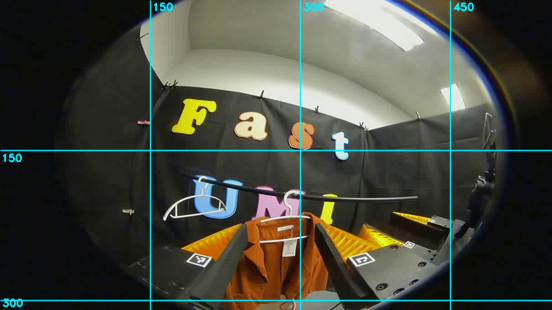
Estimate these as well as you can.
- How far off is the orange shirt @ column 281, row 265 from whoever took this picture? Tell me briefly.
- Close to 0.390 meters.
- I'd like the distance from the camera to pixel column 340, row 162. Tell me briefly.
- Close to 1.068 meters.
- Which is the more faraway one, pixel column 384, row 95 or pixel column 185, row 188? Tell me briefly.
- Pixel column 384, row 95, by depth.
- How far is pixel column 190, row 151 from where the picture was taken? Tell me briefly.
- That's 0.850 meters.
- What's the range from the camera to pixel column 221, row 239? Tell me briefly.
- I'd say 0.103 meters.
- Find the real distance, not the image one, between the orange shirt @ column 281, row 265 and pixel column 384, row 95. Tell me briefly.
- Best guess: 2.913 meters.
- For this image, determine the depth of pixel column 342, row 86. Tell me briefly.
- That's 1.812 meters.
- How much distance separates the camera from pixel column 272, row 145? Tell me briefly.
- Roughly 0.997 meters from the viewpoint.
